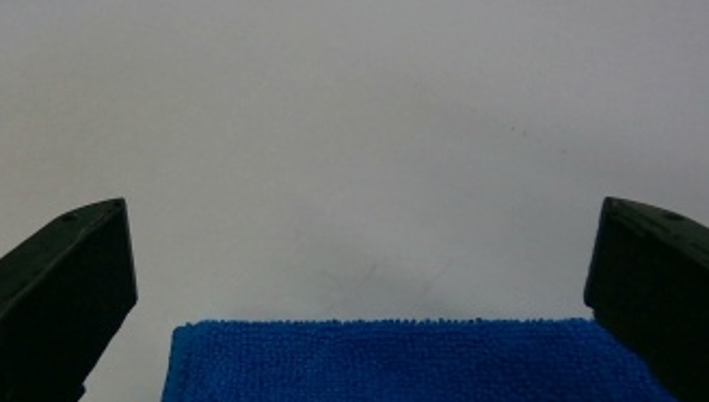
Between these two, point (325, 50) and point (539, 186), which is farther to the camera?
point (325, 50)

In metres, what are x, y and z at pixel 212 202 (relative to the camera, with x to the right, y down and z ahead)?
(-0.057, 0.000, 0.185)

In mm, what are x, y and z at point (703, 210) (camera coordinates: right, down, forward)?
(109, 3, 157)

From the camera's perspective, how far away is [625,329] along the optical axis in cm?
8.9

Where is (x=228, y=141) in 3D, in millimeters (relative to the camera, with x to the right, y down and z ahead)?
(-56, -26, 204)

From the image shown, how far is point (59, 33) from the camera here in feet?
0.923

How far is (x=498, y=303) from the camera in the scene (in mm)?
148

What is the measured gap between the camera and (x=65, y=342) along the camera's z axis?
0.221 ft

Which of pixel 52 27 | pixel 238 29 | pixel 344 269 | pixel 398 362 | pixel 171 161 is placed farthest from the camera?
pixel 52 27

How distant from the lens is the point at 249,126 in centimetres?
20.7

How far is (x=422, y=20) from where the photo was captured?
233 millimetres

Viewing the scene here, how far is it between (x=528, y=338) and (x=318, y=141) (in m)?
0.111

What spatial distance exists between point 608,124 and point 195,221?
0.161m

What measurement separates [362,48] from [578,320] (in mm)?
155

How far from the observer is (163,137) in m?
0.211

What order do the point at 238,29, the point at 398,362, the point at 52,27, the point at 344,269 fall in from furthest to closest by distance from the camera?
the point at 52,27 > the point at 238,29 > the point at 344,269 > the point at 398,362

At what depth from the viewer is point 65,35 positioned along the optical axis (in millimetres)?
279

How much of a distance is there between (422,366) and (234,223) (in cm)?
9.1

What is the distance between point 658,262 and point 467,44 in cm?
16.1

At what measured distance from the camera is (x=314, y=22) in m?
0.246

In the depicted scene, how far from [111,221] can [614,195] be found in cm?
15.5

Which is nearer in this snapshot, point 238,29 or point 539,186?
point 539,186

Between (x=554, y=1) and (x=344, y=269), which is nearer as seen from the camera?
(x=344, y=269)
